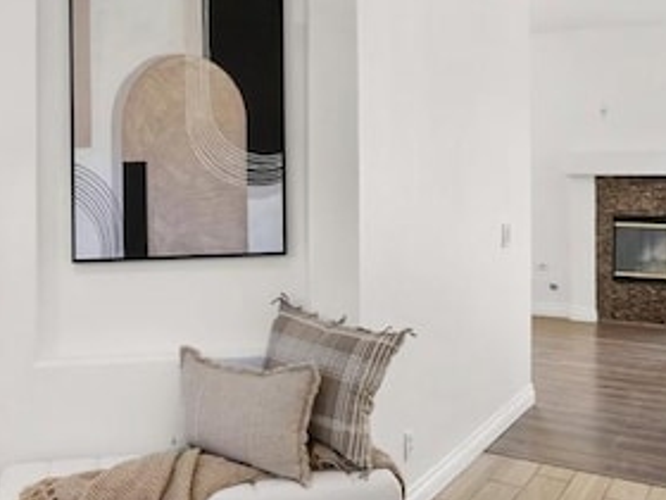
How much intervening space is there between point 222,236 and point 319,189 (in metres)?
0.38

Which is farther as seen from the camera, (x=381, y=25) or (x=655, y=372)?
(x=655, y=372)

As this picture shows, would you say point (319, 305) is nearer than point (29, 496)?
No

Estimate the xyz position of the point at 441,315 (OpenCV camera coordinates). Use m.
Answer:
(0.46, 0.28, 3.67)

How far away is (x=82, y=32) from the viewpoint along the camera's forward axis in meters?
2.56

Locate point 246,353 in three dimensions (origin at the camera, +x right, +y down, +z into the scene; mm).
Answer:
(-306, 350, 2822)

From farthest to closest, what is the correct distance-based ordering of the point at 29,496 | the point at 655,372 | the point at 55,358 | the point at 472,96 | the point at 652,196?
the point at 652,196
the point at 655,372
the point at 472,96
the point at 55,358
the point at 29,496

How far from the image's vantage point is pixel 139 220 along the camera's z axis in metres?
2.68

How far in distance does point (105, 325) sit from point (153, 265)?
0.25m

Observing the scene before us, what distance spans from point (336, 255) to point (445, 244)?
0.98m

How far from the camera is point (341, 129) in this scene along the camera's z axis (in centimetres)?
282

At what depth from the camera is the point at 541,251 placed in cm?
812

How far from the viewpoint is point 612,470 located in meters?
3.96

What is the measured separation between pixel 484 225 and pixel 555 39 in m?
4.27

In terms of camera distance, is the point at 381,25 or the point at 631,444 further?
the point at 631,444

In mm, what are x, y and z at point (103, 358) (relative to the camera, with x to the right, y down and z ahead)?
(-769, 357, 2683)

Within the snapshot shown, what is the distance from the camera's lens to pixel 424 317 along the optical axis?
3492 millimetres

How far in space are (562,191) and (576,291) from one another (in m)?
0.94

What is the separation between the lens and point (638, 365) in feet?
20.0

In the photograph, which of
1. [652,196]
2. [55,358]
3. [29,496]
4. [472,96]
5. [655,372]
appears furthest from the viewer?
[652,196]

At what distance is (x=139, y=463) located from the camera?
2393mm

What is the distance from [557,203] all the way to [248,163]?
5.79 meters

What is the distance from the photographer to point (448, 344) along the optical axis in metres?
3.75
